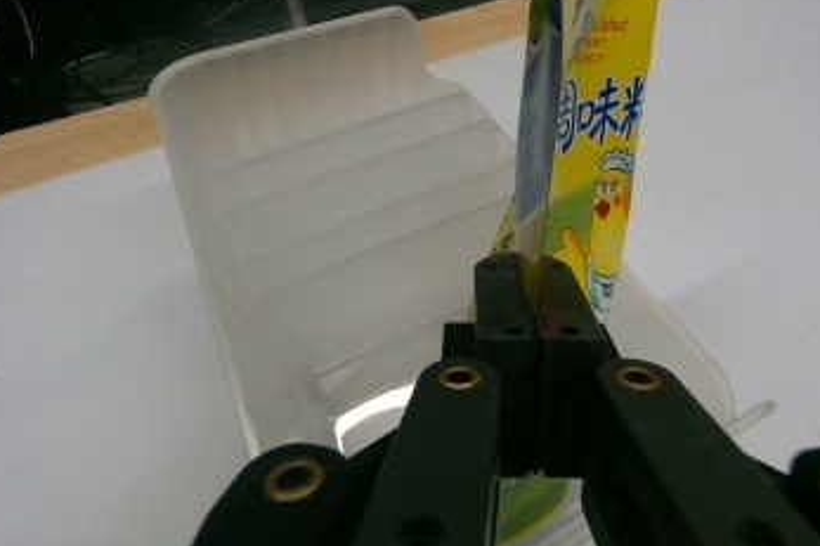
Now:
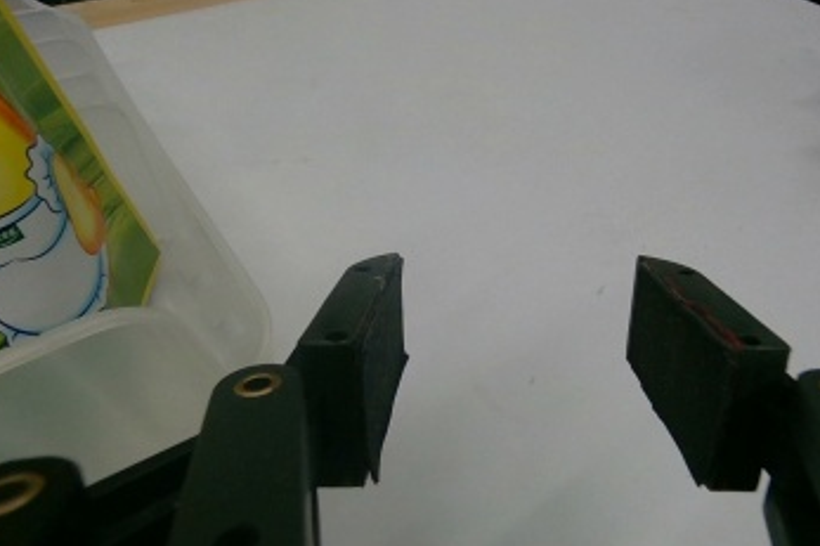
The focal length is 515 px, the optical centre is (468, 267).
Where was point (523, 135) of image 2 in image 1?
[800, 189]
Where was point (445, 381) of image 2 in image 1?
[786, 420]
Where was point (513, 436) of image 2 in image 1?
out of view
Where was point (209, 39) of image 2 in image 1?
[496, 79]
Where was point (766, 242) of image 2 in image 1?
out of view
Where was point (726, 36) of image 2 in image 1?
out of view
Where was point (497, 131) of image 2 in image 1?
[775, 183]
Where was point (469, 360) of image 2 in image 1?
[801, 404]
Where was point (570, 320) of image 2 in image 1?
out of view
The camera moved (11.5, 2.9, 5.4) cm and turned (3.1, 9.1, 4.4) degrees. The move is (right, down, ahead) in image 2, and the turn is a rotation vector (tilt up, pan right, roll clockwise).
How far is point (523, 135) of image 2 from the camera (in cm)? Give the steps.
Same point in image 1: (800, 189)
Lens distortion: small
Corrected for the turn = (800, 189) rotated by (-3.1, -9.1, -4.4) degrees = (687, 202)
Disparity in x = 687 - 523 = 164 px
Pixels from centre = 687 - 468 = 219 px
Depth = (focal length · move right - pixels from centre · move ahead) / disparity = (515 · 11.5 - 219 · 5.4) / 164 = (5922.5 - 1182.6) / 164 = 4739.9 / 164 = 28.9 cm
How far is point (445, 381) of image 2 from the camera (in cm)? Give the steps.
Same point in image 1: (786, 420)
Lens distortion: small
Corrected for the turn = (786, 420) rotated by (-3.1, -9.1, -4.4) degrees = (697, 417)
Disparity in x = 697 - 445 = 252 px
Pixels from centre = 697 - 468 = 229 px
Depth = (focal length · move right - pixels from centre · move ahead) / disparity = (515 · 11.5 - 229 · 5.4) / 252 = (5922.5 - 1236.6) / 252 = 4685.9 / 252 = 18.6 cm
